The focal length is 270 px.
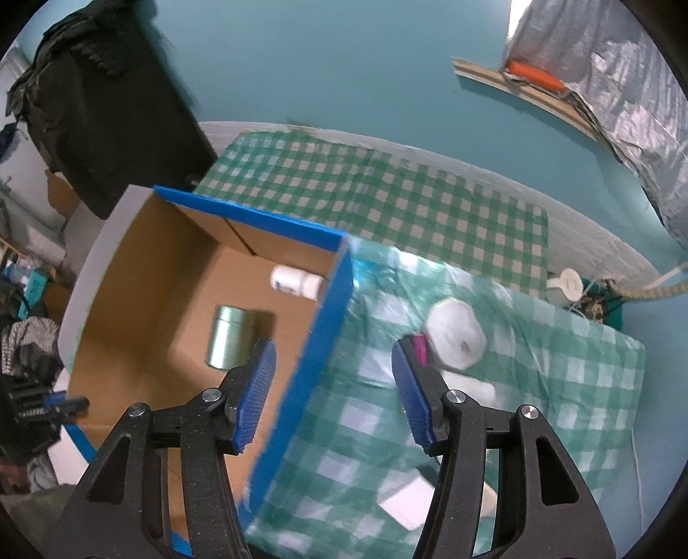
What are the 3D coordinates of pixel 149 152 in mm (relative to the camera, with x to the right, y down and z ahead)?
(-747, -512, 803)

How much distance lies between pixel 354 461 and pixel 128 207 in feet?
1.81

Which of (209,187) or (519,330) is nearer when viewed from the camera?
(519,330)

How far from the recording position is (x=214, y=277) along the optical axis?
30.5 centimetres

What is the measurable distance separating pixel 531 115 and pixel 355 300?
62.7cm

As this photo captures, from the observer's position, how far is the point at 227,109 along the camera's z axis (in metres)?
0.83

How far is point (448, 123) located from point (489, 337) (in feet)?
1.96

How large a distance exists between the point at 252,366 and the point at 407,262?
0.738 feet

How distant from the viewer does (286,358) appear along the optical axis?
0.26 m

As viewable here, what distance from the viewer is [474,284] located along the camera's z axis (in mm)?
262

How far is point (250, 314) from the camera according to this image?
0.848ft

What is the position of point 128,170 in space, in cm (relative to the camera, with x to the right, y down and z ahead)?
(-81.1, -42.8, 75.5)

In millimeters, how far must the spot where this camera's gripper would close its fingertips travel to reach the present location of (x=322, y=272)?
133

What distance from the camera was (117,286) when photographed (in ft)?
0.71

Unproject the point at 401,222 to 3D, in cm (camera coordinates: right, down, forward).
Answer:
(18.2, -14.7, 68.5)

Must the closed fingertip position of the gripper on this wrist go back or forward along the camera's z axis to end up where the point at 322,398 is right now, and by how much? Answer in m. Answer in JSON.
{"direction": "forward", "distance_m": 0.113}

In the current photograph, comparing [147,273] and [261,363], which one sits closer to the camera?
[261,363]

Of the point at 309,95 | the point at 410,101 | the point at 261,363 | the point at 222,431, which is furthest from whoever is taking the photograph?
the point at 309,95

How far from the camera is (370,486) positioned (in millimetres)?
201

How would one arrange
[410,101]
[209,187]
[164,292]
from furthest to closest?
[209,187]
[410,101]
[164,292]

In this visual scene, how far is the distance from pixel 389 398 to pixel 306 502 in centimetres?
14.4

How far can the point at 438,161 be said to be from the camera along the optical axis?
2.295 ft

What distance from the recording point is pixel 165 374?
0.27 meters

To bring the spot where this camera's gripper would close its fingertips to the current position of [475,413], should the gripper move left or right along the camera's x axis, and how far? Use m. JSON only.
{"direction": "right", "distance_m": 0.043}

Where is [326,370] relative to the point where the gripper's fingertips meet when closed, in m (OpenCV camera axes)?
(-0.008, 0.055, 0.122)

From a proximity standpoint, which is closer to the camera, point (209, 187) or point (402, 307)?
point (402, 307)

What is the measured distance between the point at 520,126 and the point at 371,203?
47.1cm
